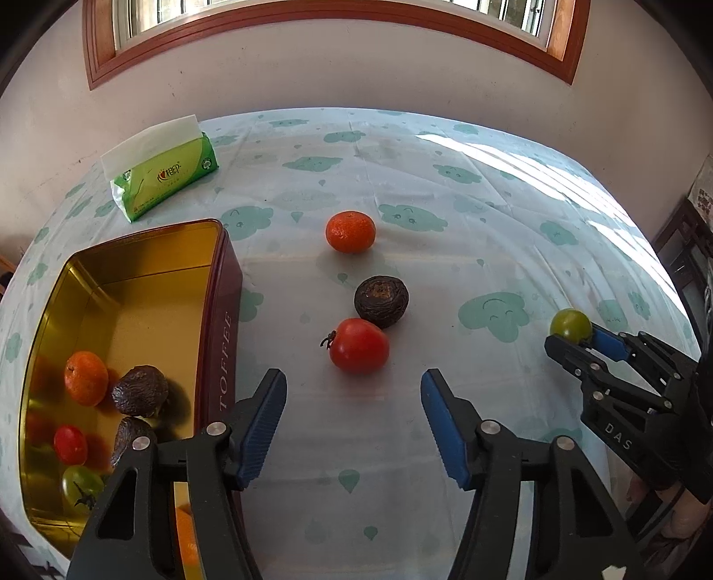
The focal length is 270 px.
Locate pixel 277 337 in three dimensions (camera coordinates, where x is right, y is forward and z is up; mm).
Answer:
(-50, 174, -22)

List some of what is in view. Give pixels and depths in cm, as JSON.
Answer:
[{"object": "cloud-print tablecloth", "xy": [489, 250], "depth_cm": 23.5}, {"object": "gold-lined red toffee tin", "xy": [223, 321], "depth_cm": 14.5}, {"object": "round red tomato", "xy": [359, 345], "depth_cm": 14.5}, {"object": "orange mandarin", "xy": [350, 231], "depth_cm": 19.8}, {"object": "wrinkled dark fruit", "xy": [382, 301], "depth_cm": 16.9}]

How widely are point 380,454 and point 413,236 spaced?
0.178 m

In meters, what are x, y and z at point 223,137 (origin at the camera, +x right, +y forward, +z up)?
(-0.218, 0.357, 0.276)

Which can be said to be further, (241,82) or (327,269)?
(241,82)

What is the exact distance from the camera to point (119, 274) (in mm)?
179

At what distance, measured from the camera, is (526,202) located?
0.299 m

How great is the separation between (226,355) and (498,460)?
0.467 ft

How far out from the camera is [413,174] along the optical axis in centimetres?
30.0

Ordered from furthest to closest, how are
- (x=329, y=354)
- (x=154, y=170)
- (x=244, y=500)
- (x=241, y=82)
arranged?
(x=241, y=82)
(x=154, y=170)
(x=329, y=354)
(x=244, y=500)

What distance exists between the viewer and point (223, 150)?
0.328 m

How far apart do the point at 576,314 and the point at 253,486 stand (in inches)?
9.32

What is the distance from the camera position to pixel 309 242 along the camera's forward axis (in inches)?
8.79

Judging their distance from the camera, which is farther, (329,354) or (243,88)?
(243,88)

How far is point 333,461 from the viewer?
133mm

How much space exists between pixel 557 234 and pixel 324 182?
0.944ft

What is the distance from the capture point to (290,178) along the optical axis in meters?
0.280

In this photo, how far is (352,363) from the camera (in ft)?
0.476
